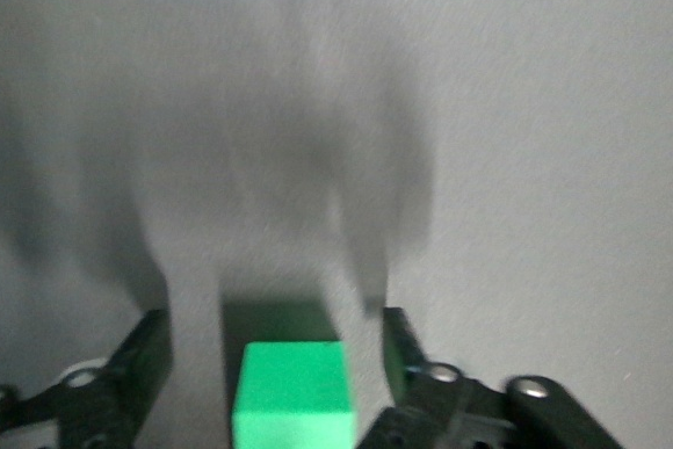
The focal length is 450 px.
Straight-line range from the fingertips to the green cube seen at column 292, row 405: 3.3 centimetres.
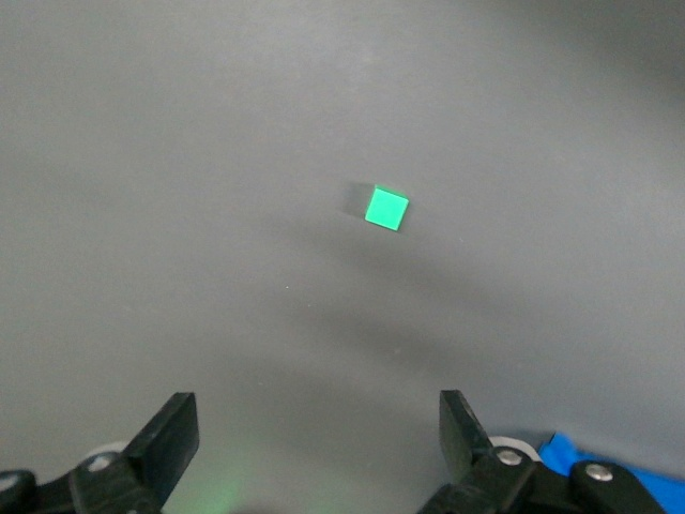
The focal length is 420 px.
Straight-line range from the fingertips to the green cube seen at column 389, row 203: 30.8 centimetres.
